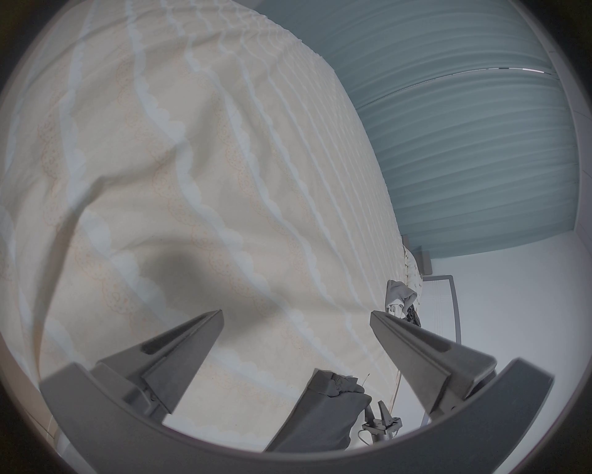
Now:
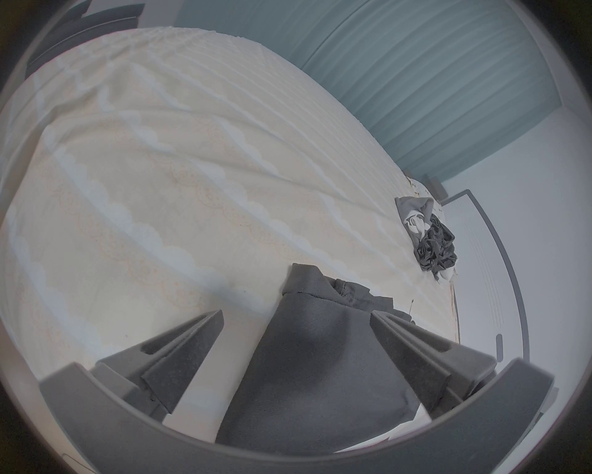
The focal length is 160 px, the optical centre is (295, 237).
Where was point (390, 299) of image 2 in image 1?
[356, 379]
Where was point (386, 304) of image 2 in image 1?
[353, 382]
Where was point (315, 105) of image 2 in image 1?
[362, 179]
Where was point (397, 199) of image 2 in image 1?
[389, 282]
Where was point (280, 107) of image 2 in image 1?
[341, 198]
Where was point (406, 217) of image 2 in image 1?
[390, 303]
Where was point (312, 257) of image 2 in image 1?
[327, 361]
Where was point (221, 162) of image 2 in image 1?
[299, 299]
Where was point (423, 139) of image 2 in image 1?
[432, 217]
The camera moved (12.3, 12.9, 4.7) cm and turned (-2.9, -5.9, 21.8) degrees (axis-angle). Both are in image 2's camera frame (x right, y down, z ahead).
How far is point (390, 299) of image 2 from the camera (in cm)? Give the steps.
In image 1: (356, 379)
Lens distortion: too large to triangulate
Estimated depth ≈ 22.1 cm
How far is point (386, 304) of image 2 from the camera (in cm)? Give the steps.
In image 1: (353, 382)
Lens distortion: too large to triangulate
Estimated depth ≈ 20.6 cm
